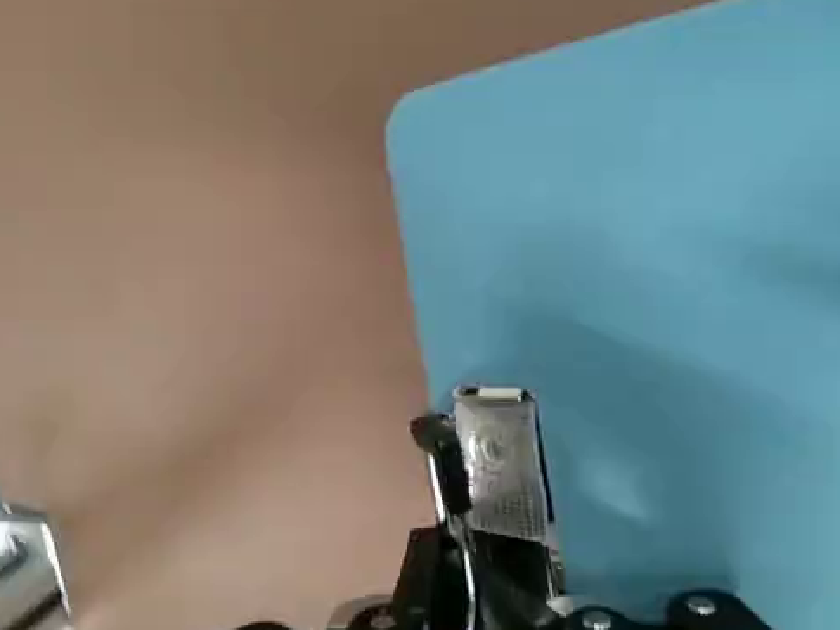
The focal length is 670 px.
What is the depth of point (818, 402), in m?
0.118
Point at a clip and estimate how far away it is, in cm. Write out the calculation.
Position in the image: (503, 462)
Edges: (493, 388), (511, 537)
Apparent size = √((511 - 493)² + (537 - 388)²) = 150 px
Physical size ≈ 2.8 cm
Depth = focal length · physical size / apparent size = 670 · 2.8 / 150 = 12.5 cm
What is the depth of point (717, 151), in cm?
11.9
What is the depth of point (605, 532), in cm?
12.6
